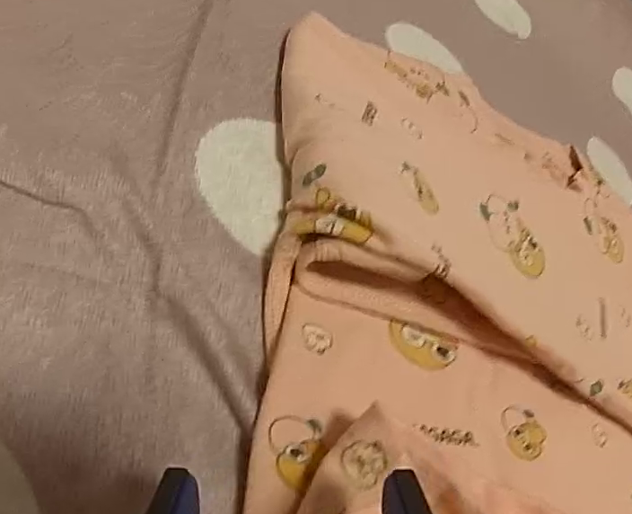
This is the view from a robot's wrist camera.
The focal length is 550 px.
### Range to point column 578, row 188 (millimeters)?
Looks like 352 mm.

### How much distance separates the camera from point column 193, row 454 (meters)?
Roughly 0.149 m from the viewpoint.

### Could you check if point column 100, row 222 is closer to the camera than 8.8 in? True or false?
true

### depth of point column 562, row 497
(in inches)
Estimated at 8.4 in.

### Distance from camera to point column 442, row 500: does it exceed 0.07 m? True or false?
true

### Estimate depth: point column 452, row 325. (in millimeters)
I'd say 222 mm.

